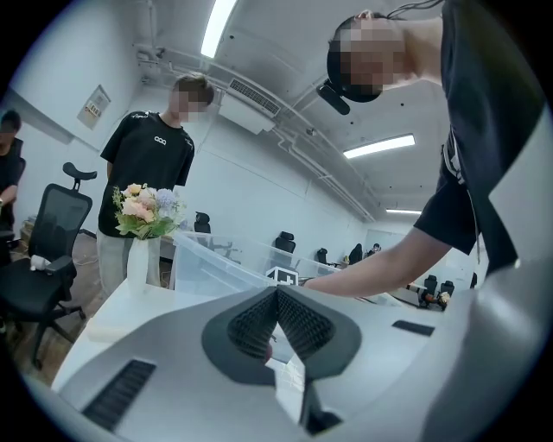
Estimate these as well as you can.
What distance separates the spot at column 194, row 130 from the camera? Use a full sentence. Looking through the camera, the spot at column 194, row 130 is about 192 cm away.
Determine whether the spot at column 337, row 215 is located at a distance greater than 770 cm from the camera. No
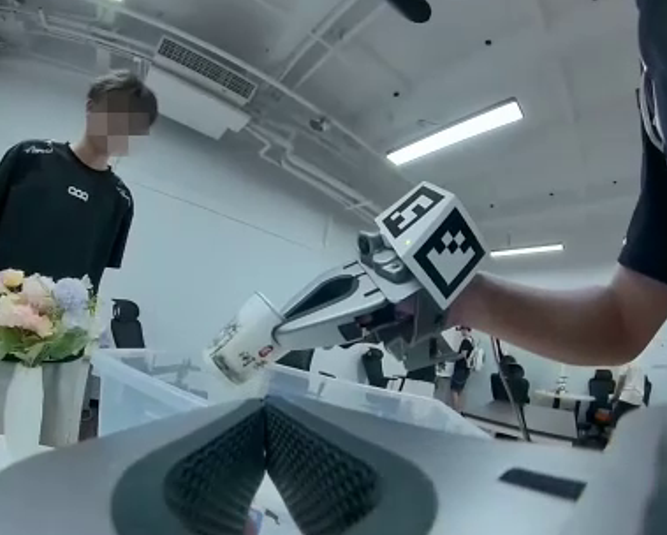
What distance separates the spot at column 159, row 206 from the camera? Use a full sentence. Looking through the camera, the spot at column 159, row 206 is about 218 cm away.
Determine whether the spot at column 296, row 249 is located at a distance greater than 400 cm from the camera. No
